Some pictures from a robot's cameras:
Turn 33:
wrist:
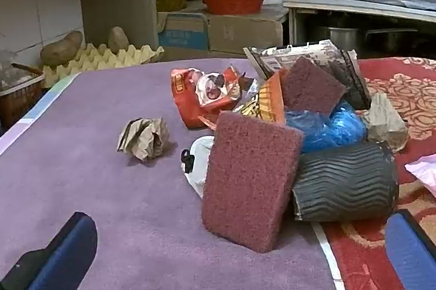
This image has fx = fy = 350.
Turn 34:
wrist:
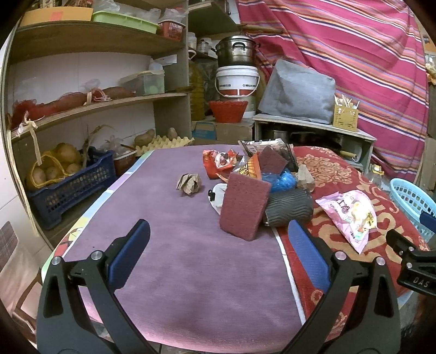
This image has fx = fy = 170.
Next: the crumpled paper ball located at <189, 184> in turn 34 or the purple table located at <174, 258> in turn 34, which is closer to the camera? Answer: The purple table is in front.
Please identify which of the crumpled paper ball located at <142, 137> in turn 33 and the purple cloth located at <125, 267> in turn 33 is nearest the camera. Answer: Should be the purple cloth.
